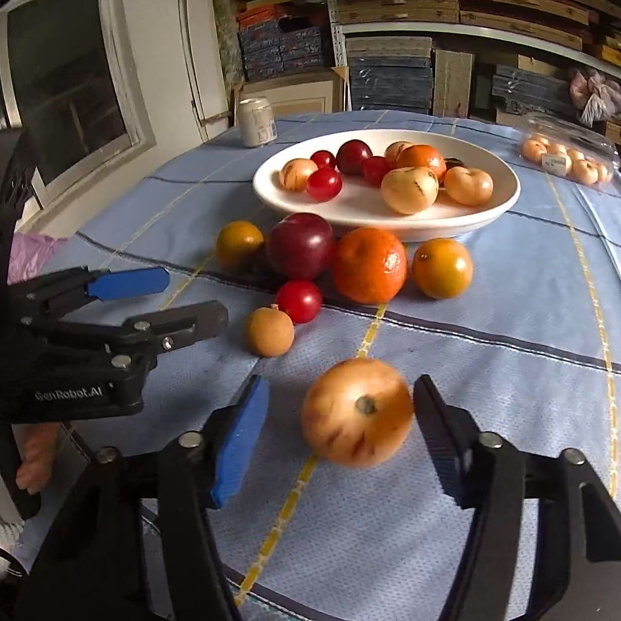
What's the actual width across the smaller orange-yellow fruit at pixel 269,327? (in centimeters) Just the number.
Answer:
2.7
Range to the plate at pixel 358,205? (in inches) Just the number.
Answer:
10.1
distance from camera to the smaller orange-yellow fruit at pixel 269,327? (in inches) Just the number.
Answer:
6.1
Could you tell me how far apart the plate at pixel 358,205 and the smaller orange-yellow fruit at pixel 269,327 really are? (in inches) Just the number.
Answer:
6.1
